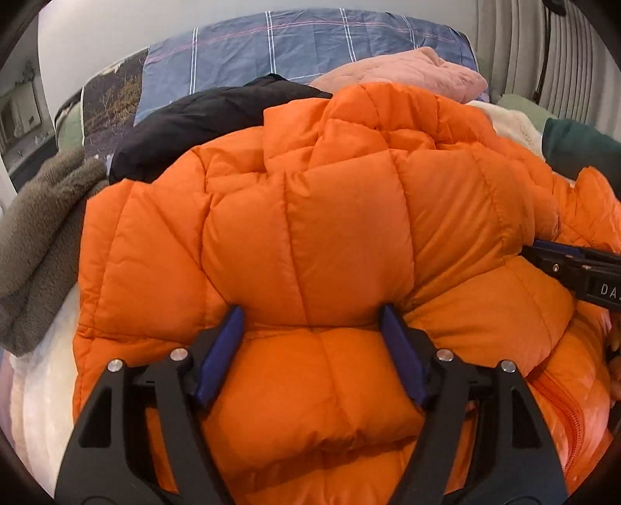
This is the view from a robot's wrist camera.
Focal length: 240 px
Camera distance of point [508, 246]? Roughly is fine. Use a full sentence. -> The camera sees point [508, 246] at a depth of 10 centimetres.
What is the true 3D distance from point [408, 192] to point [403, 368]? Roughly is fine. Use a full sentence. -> The real-world distance between point [408, 192] and point [403, 368] is approximately 8 centimetres.
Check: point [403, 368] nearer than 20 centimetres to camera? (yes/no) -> Yes
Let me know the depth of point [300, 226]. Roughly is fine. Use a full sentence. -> From the viewpoint of this photo, point [300, 226] is 10 centimetres away.
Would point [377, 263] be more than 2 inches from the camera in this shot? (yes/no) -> Yes
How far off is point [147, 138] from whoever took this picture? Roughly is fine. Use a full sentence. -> The camera sees point [147, 138] at a depth of 15 centimetres.
